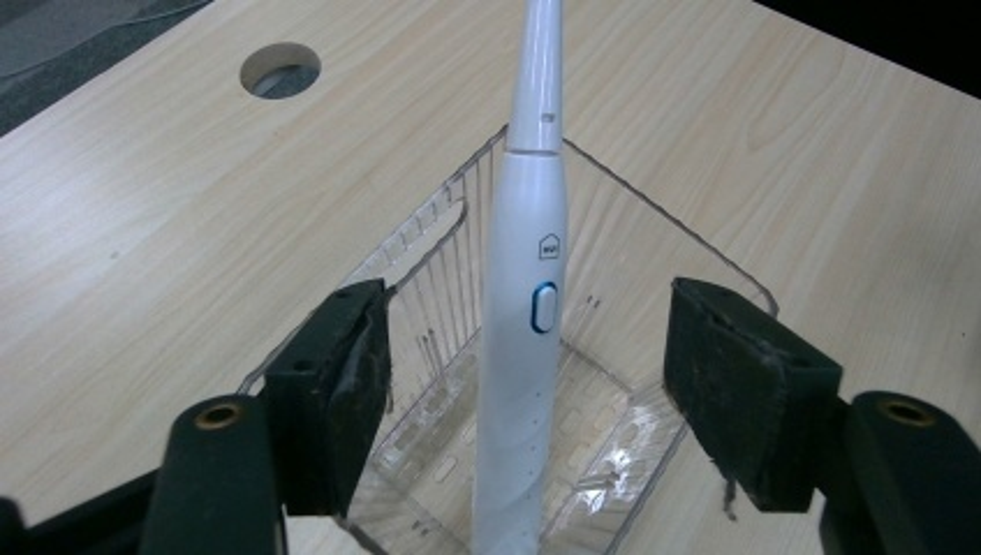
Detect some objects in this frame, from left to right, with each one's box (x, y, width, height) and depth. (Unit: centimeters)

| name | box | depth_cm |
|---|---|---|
| clear plastic basket | [347, 130, 430, 425] | 22.0 |
| white electric toothbrush | [472, 0, 95, 555] | 14.1 |

